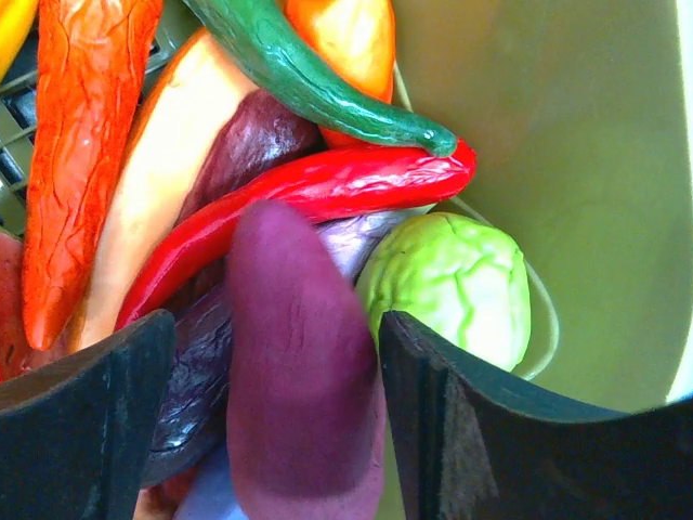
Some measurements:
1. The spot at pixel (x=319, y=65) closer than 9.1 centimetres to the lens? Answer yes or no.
no
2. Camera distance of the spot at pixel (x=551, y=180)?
I'd estimate 16.3 centimetres.
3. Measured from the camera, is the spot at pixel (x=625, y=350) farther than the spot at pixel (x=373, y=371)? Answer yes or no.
yes
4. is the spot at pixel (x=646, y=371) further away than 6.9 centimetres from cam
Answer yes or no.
yes
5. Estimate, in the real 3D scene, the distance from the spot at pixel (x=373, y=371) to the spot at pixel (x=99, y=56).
Around 13.2 centimetres, point to point.
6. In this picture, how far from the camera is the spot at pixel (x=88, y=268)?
Its depth is about 15.2 centimetres.
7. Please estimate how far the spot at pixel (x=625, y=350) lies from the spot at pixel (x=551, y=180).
Approximately 6.1 centimetres.
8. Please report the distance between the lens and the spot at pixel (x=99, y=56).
Roughly 14.5 centimetres from the viewpoint.
